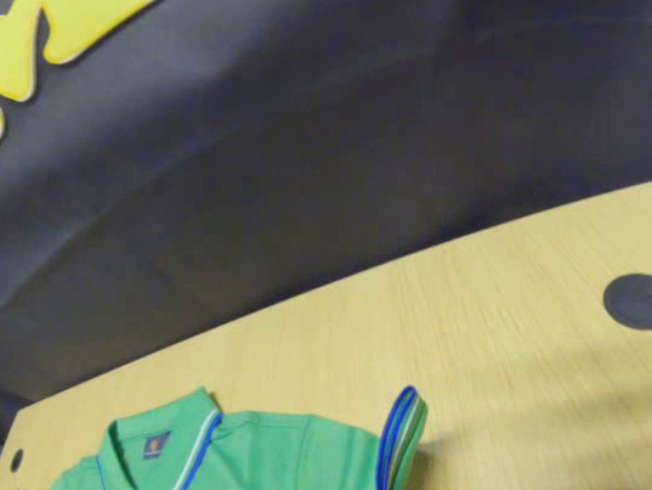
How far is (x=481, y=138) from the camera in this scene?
30.1cm

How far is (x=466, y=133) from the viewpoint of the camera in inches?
11.78

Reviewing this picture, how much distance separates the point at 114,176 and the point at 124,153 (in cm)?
2.8

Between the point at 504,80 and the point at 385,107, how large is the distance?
0.332 ft

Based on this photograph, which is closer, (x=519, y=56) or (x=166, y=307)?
(x=519, y=56)

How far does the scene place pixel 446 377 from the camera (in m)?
0.224

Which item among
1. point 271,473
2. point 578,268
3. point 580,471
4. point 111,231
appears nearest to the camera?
point 580,471

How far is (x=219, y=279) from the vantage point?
1.284 feet

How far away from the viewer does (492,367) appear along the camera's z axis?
214 millimetres

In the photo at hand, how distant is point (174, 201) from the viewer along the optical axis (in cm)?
33.8

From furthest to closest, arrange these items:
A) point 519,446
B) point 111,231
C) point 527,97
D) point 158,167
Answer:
point 111,231 → point 158,167 → point 527,97 → point 519,446

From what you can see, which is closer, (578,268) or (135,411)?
(578,268)

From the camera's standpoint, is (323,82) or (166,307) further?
(166,307)

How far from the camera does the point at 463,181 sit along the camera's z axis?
0.327 m

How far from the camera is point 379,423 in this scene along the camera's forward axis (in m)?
0.216

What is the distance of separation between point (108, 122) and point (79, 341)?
0.341 metres

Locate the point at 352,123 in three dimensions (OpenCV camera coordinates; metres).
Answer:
(0.018, -0.112, 0.299)

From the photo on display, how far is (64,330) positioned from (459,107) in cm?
54.3

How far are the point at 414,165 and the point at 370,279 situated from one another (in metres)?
0.125

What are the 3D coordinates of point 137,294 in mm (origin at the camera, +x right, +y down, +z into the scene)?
(-215, 51, 402)

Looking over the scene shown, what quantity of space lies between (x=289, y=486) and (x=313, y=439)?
41 millimetres

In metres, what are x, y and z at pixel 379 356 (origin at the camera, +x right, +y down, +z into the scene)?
(0.038, 0.092, 0.269)

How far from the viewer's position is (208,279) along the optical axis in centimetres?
39.2
